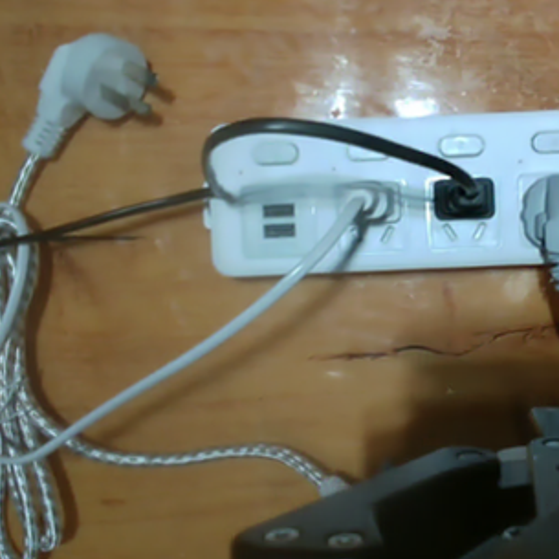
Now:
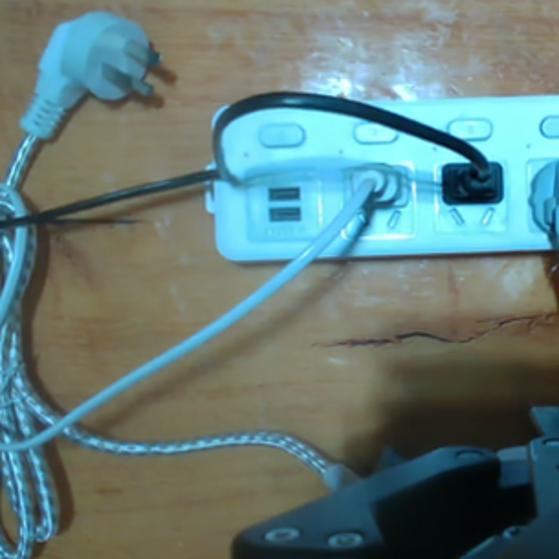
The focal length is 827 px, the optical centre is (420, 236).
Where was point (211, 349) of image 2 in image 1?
[210, 362]
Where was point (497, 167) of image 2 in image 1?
[487, 183]
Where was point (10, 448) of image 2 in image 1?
[14, 461]
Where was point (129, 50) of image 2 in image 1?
[127, 71]
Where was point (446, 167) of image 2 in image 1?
[437, 183]
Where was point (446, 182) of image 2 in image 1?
[437, 198]
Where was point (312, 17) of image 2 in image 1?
[307, 35]
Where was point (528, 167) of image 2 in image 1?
[520, 182]
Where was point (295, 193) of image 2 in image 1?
[290, 209]
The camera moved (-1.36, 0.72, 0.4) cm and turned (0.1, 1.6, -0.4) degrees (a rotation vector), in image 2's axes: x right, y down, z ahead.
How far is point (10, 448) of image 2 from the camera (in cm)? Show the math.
Same point in image 1: (14, 461)
Lens distortion: small
Without the rotation = (14, 461) rotated by (-0.1, -1.6, 0.4) degrees = (-17, 463)
Parallax in x = -17 - 10 = -27 px
Pixels from centre = -17 - 420 = -437 px
Depth = (focal length · move right - pixels from centre · move ahead) / parallax = (827 · (-1.36) - (-437) · 0.4) / (-27) = (-1124.72 - (-174.8)) / (-27) = -949.92 / (-27) = 35.2 cm
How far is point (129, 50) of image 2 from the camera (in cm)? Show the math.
Same point in image 1: (127, 71)
Lens distortion: small
Without the rotation = (127, 71) rotated by (-0.1, -1.6, 0.4) degrees = (102, 69)
Parallax in x = 102 - 129 = -27 px
Pixels from centre = 102 - 420 = -318 px
Depth = (focal length · move right - pixels from centre · move ahead) / parallax = (827 · (-1.36) - (-318) · 0.4) / (-27) = (-1124.72 - (-127.2)) / (-27) = -997.52 / (-27) = 36.9 cm
